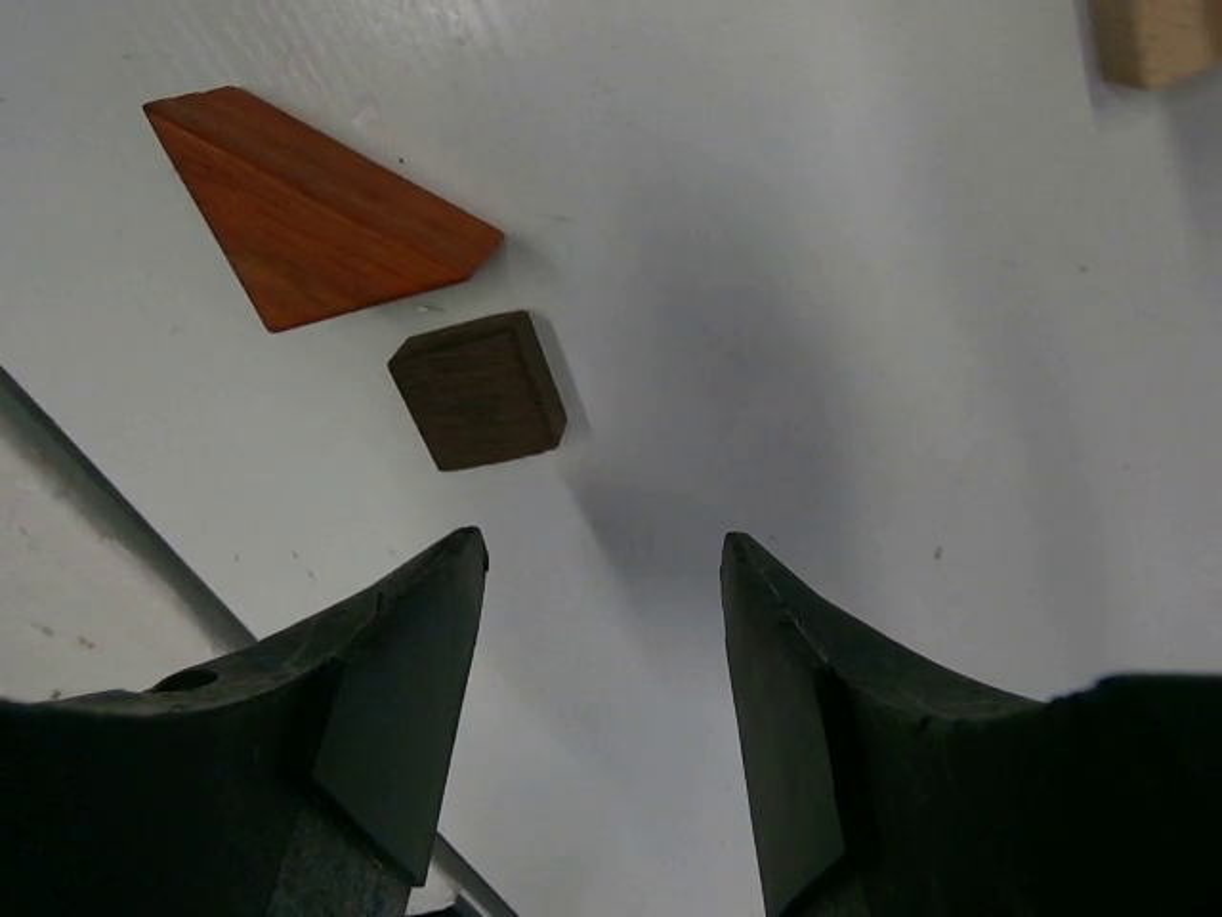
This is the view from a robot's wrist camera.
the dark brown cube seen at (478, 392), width About 1.2 in, judging by the image.
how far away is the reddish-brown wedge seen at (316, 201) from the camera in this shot Its depth is about 5.0 in.
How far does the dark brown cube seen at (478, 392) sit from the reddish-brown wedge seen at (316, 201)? Straight line: 2.0 in.
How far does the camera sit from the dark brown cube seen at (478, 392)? It's 6.4 in away.
